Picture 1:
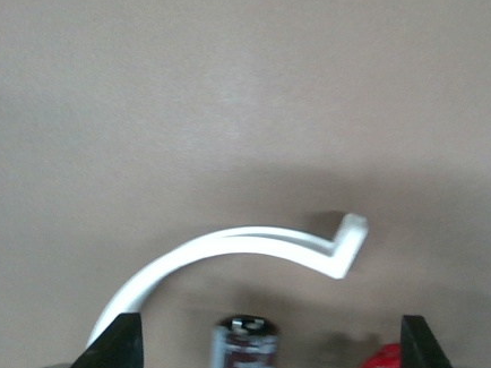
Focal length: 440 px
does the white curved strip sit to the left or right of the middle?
right
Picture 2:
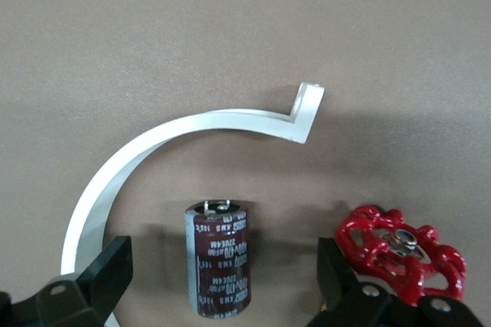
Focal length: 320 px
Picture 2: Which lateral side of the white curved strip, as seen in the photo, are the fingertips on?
right
